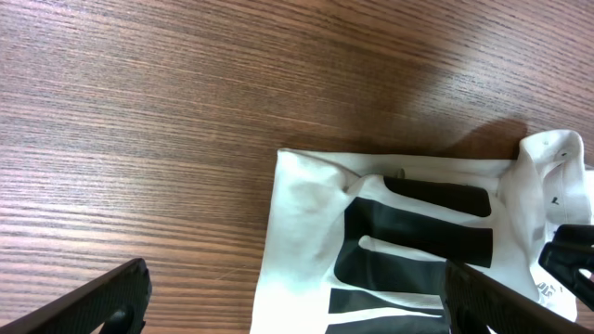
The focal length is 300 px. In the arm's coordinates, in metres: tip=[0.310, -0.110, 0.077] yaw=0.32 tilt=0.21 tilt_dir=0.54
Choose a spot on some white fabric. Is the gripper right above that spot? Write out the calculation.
White fabric: pixel (320, 179)
Where the gripper would land: (264, 165)
Error right in the image ≈ 0.027 m
Error up in the image ≈ -0.002 m
Image right, in the arm's axes = (cos(yaw), sin(yaw)) = (cos(0.32), sin(0.32)) = (0.949, 0.315)
Image up, in the arm's axes = (-sin(yaw), cos(yaw)) = (-0.315, 0.949)
Move = error right × image right + error up × image up = 0.027 × (0.949, 0.315) + (-0.002) × (-0.315, 0.949) = (0.026, 0.007) m
Target = tip + move = (0.310, -0.110) + (0.026, 0.007) = (0.336, -0.103) m
Length of the move = √(0.026² + 0.007²) = 0.027 m
Lined up (within 0.02 m)? 0.027 ≥ 0.02, so no
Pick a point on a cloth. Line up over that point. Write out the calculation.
Cloth: pixel (378, 214)
Where the gripper would land: (264, 165)
Error right in the image ≈ 0.058 m
Error up in the image ≈ -0.020 m
Image right, in the arm's axes = (cos(yaw), sin(yaw)) = (cos(0.32), sin(0.32)) = (0.949, 0.315)
Image up, in the arm's axes = (-sin(yaw), cos(yaw)) = (-0.315, 0.949)
Move = error right × image right + error up × image up = 0.058 × (0.949, 0.315) + (-0.020) × (-0.315, 0.949) = (0.061, -0.001) m
Target = tip + move = (0.310, -0.110) + (0.061, -0.001) = (0.371, -0.111) m
Length of the move = √(0.061² + (-0.001)²) = 0.061 m
Lined up to begin with (within 0.02 m)? 0.061 ≥ 0.02, so no
